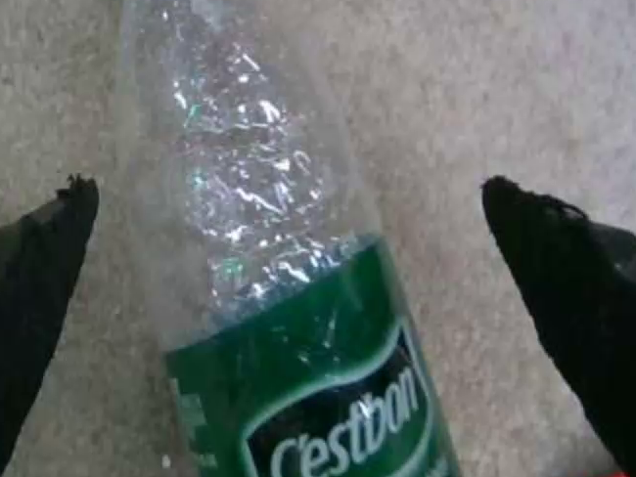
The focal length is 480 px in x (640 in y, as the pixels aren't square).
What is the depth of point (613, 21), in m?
0.227
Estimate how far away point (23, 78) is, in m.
0.135
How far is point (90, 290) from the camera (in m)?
0.136
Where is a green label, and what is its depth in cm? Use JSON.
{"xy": [308, 403], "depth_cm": 9.1}
